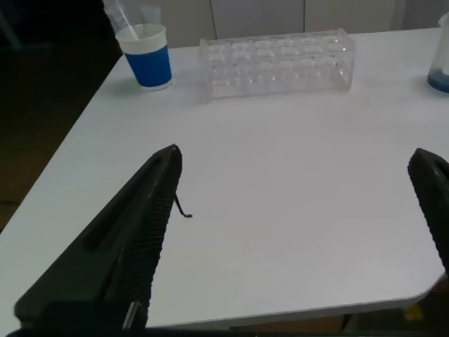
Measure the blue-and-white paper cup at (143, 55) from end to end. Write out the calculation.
True span ≈ 10.5 cm
Opposite edges: (139, 24), (148, 89)
Apparent span = √((148 - 139)² + (89 - 24)²) = 66 px
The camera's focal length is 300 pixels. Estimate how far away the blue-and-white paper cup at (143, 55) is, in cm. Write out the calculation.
Depth = focal length × true span / apparent span = 300 × 10.5 / 66 = 47.7 cm
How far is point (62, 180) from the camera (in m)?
0.375
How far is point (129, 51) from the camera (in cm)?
47.6
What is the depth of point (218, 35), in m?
1.331
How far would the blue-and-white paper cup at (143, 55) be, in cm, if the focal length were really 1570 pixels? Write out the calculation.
Depth = focal length × true span / apparent span = 1570 × 10.5 / 66 = 249.8 cm
